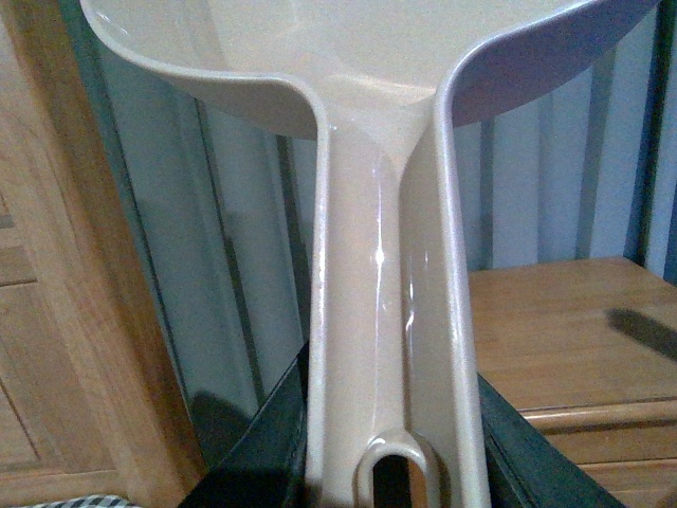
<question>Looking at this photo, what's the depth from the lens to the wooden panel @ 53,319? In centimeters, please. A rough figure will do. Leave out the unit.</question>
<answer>37</answer>
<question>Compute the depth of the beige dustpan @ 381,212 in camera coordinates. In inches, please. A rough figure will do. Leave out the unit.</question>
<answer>4</answer>
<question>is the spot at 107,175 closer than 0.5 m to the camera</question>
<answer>yes</answer>
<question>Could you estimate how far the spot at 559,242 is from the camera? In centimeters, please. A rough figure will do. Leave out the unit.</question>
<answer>84</answer>
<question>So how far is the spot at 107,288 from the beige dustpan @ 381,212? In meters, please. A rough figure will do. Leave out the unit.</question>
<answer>0.33</answer>
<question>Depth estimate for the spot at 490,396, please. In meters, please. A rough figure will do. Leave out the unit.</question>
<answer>0.08</answer>
